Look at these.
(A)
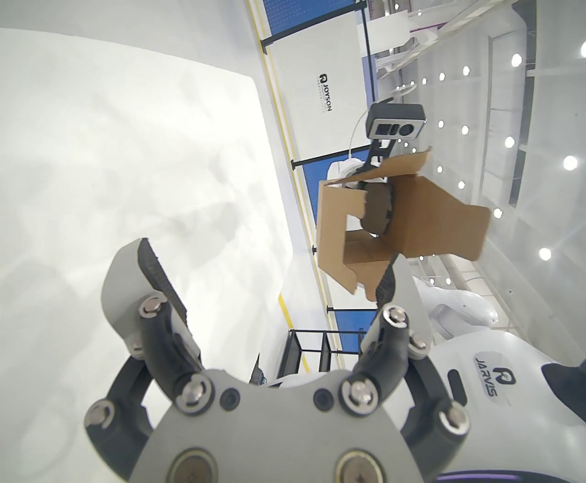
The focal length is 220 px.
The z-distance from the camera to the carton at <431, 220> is 0.6 feet.
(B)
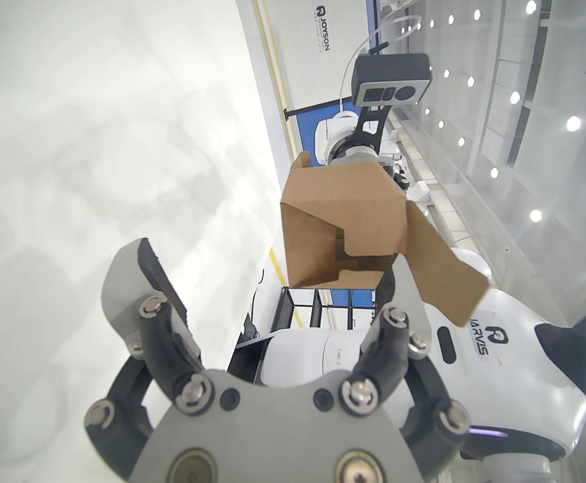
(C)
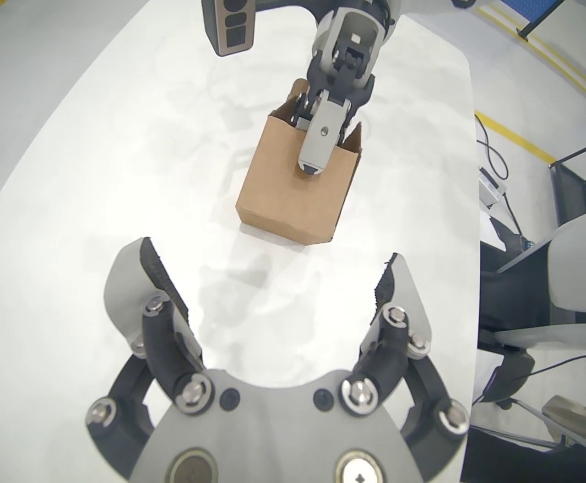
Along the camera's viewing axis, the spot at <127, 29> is 0.9 feet out.
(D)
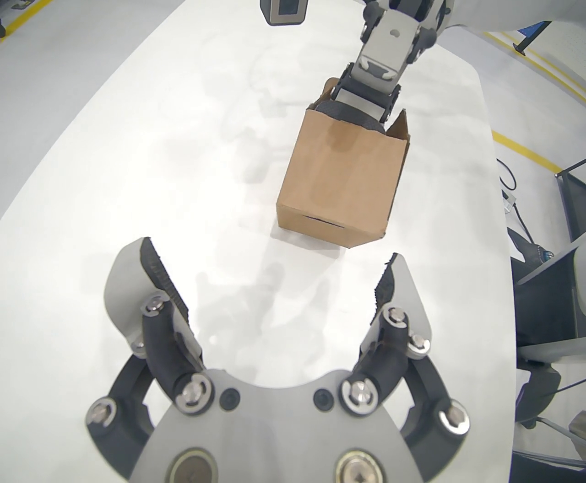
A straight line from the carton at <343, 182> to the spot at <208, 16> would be 1.3 feet long.
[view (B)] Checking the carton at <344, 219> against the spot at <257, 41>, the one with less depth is the carton at <344, 219>.
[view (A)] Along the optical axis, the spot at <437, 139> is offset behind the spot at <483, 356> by 15.5 feet.
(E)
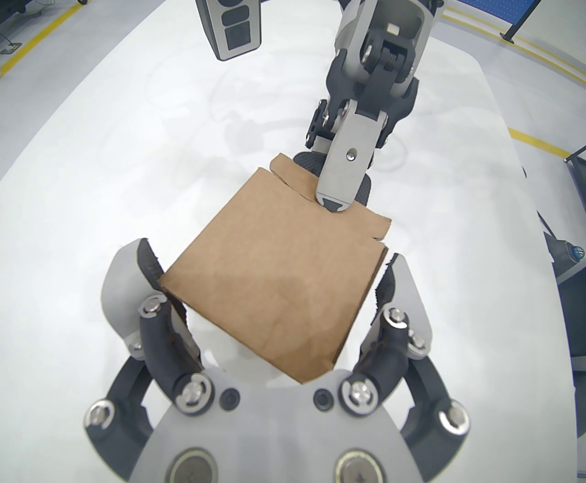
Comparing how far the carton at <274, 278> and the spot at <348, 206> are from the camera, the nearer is the carton at <274, 278>.
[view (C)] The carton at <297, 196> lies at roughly 0.6 feet from the camera.
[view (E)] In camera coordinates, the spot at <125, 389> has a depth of 0.2 feet.
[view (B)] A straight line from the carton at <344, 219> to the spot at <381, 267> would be 0.2 feet long.
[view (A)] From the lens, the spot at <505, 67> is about 9.9 feet away.
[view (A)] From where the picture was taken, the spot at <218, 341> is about 1.2 feet away.
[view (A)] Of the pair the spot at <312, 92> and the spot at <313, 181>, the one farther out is the spot at <313, 181>.
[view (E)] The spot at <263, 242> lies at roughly 0.3 feet from the camera.
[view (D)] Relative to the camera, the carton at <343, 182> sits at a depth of 0.5 feet.
